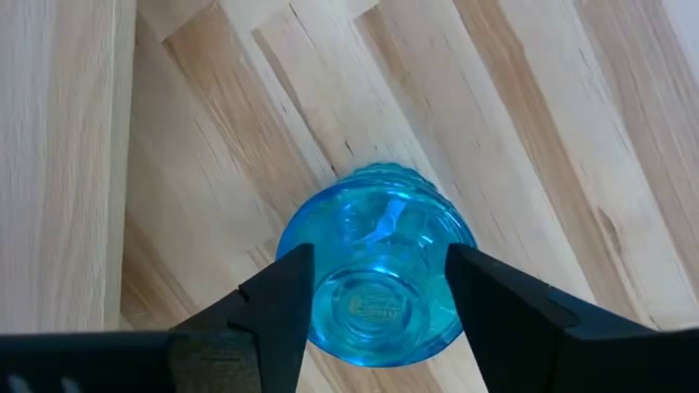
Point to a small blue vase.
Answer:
(376,272)

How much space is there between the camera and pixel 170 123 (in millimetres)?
184

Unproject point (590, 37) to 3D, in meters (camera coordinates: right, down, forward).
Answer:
(0.100, -0.068, 0.150)

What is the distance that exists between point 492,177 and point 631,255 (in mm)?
82

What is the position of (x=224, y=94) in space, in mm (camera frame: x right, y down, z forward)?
(-66, -51, 176)

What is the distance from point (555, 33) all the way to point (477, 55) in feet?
0.11

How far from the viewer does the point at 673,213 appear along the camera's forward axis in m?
0.17

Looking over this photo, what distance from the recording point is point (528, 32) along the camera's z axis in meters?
0.15

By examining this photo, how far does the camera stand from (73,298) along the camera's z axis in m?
0.17

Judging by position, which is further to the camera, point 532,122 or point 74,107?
point 532,122

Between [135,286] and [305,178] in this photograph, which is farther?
[135,286]

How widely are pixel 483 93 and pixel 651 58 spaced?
0.07 meters

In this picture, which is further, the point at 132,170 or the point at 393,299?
the point at 132,170

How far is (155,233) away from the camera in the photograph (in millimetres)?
205

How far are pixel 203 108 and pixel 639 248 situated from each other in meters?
0.23

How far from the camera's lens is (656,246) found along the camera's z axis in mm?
174

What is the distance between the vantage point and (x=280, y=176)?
186mm

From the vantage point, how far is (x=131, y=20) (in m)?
0.14
